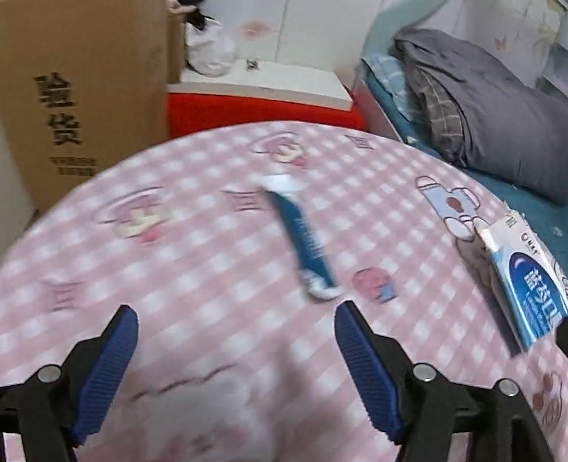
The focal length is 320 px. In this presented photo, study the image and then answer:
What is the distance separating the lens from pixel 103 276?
0.555 feet

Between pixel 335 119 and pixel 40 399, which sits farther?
pixel 335 119

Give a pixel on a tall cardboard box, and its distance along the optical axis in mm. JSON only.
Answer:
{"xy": [81, 85], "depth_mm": 583}

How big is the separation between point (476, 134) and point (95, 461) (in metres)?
1.057

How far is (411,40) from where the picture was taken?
42.37 inches

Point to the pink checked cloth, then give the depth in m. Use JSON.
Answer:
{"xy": [180, 294], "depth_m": 0.176}

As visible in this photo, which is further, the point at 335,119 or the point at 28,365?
the point at 335,119

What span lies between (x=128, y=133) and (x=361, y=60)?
1.071 meters

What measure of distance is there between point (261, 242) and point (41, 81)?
2.442ft

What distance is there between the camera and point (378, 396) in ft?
0.245

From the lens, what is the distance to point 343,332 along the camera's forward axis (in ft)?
0.347

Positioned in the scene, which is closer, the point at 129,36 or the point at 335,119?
the point at 129,36

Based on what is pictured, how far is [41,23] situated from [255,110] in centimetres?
77.3

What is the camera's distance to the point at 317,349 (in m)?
0.172

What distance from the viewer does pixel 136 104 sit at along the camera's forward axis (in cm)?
65.9

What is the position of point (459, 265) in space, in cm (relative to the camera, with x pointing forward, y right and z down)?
(23.9, 14.8, 2.9)

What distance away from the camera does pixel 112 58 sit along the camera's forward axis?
0.554m

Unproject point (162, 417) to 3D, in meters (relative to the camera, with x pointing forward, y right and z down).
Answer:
(0.129, -0.056, 0.092)

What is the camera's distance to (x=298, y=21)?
1.139 m
